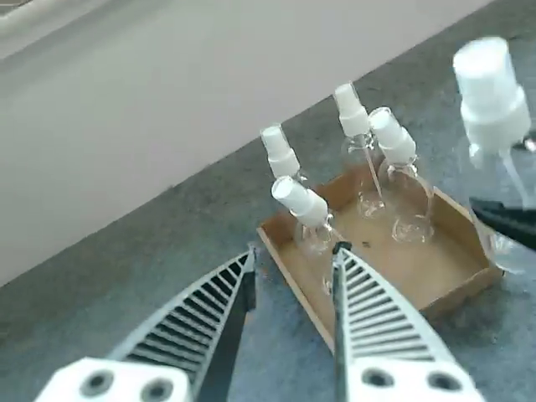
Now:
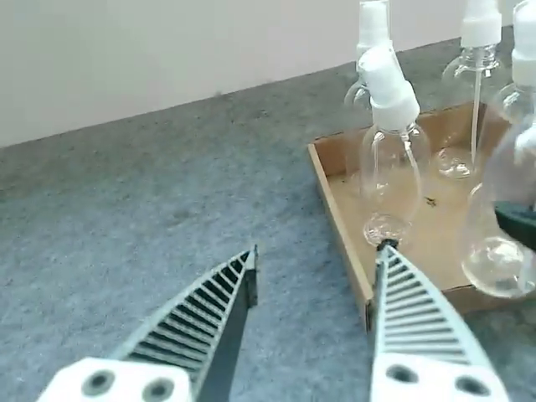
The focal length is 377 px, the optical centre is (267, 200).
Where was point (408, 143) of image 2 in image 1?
[328, 226]
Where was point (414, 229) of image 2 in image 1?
hidden
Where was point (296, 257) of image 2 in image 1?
[275, 326]
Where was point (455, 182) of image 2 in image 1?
[378, 221]
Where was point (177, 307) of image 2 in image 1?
on the gripper
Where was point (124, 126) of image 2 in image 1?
[93, 242]
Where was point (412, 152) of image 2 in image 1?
[333, 230]
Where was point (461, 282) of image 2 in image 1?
hidden
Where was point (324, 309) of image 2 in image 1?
[309, 365]
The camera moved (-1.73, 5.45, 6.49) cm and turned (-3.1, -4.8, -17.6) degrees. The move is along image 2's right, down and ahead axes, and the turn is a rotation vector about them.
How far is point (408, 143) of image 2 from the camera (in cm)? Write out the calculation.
Match in image 1: (328, 226)
Lens distortion: small
Without the rotation = (328, 226) rotated by (3.1, 4.8, 17.6) degrees = (352, 228)
Disparity in y = 228 − 143 = 85 px
Pixels from centre = 228 − 200 = 28 px
Depth = (focal length × move down − pixels from centre × move ahead) ÷ disparity = (377 × 5.45 − 28 × 6.49) ÷ 85 = (2054.65 − 181.72) ÷ 85 = 1872.93 ÷ 85 = 22.0 cm
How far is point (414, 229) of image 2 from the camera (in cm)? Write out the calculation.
Match in image 1: hidden, so can't triangulate
Depth ≈ 28.5 cm
